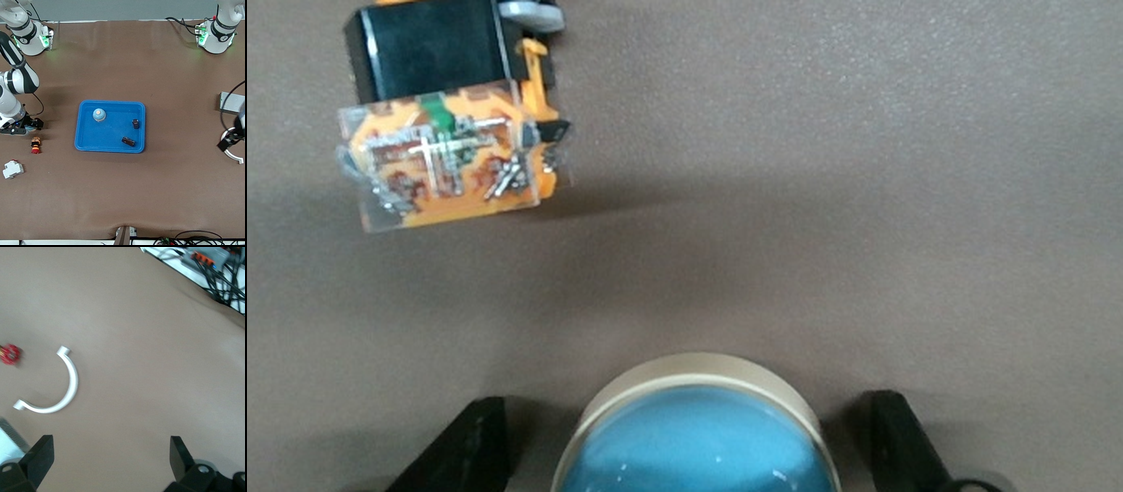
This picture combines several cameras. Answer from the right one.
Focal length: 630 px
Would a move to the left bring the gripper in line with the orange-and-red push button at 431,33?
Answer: Yep
